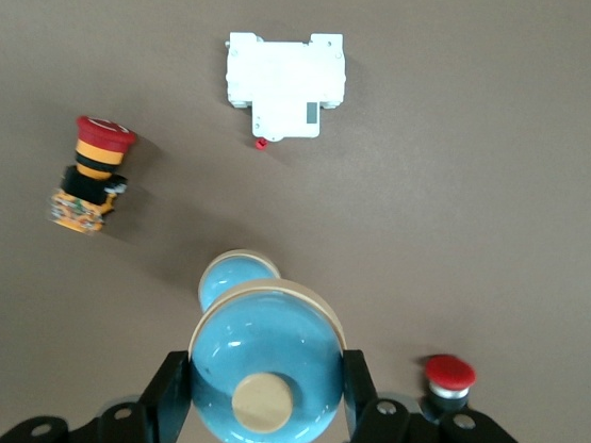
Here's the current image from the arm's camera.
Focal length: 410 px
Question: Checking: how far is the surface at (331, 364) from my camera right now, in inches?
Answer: 5.7 inches

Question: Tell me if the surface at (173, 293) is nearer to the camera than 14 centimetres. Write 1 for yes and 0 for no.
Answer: 0

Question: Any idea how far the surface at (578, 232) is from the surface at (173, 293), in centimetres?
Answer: 32.9 centimetres

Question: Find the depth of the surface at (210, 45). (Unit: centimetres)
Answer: 29.4 centimetres

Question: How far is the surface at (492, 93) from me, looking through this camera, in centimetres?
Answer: 31.0 centimetres

